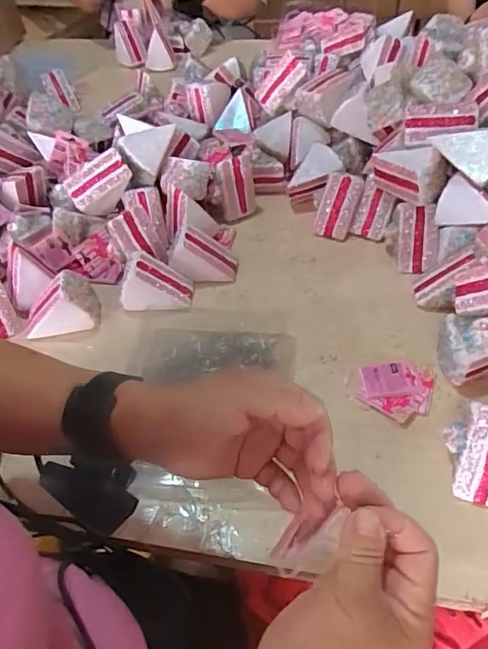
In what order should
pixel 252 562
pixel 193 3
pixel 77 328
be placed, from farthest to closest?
pixel 193 3, pixel 77 328, pixel 252 562

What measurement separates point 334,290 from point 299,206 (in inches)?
7.61

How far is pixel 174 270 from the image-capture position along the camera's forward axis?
68.5 cm

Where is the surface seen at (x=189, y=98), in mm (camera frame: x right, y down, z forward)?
(-96, -401, 897)

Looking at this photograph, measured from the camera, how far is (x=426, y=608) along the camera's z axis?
0.830ft

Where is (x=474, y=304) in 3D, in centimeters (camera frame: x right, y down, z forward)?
(25.1, -2.1, 54.3)

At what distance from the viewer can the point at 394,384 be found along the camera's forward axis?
55.2cm

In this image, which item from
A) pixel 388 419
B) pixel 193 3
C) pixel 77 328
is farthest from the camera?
pixel 193 3

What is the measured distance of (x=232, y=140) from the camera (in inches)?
32.57

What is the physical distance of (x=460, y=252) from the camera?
630mm

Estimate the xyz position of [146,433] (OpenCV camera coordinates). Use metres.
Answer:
(-0.064, 0.072, 0.327)

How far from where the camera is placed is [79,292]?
64.4cm

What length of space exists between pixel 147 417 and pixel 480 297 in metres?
0.40

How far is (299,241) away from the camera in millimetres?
752

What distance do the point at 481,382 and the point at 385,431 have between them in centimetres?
13.2

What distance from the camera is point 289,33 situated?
1.24 m

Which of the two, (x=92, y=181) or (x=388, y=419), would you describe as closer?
(x=388, y=419)

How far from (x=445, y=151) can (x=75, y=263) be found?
0.52 m

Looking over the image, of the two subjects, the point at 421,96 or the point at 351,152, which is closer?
the point at 421,96

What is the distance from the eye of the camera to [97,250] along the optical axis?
2.403 feet

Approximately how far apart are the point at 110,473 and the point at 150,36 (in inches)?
48.57

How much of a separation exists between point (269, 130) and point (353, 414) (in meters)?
0.54
